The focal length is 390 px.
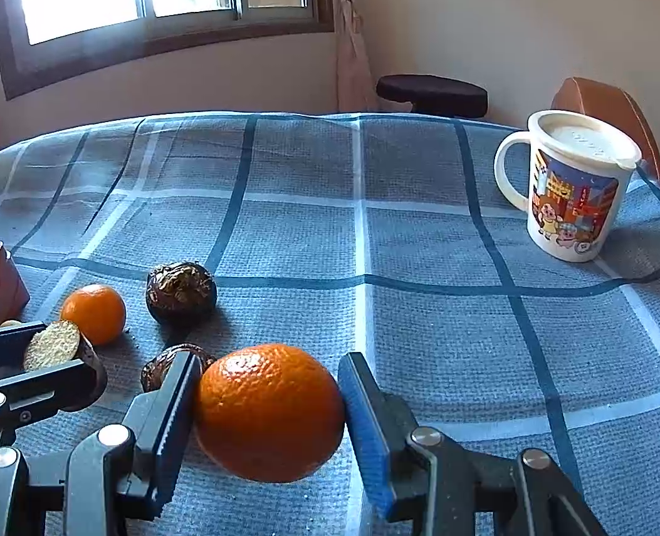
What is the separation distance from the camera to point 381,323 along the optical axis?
0.210 meters

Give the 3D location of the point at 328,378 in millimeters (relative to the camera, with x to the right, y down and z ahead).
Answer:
(0, 32, 108)

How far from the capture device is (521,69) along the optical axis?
6.012 ft

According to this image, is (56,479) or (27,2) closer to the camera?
(56,479)

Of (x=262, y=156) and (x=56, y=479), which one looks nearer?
(x=56, y=479)

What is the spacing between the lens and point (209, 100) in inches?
58.85

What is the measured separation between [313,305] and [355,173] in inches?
6.09

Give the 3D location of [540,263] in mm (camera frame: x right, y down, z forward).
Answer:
(166, -3, 270)

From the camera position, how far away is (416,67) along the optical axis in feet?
7.135

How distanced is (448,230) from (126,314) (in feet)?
0.809

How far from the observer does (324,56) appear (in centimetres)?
203.6

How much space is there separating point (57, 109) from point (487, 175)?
1260 millimetres

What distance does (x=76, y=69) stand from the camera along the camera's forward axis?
94.2cm

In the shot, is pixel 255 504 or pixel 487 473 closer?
pixel 487 473

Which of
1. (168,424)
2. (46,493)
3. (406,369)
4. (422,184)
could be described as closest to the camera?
(46,493)

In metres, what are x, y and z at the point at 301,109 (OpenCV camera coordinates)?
(-0.141, -0.886, 2.033)

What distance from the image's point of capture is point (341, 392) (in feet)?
0.363

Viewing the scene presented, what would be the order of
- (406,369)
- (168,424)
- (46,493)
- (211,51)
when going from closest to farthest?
(46,493) < (168,424) < (406,369) < (211,51)

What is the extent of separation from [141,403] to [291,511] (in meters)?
0.083

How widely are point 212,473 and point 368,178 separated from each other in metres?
0.269

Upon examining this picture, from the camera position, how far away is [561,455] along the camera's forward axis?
5.73 inches

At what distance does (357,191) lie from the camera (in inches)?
13.06

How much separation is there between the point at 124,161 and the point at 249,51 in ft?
5.014
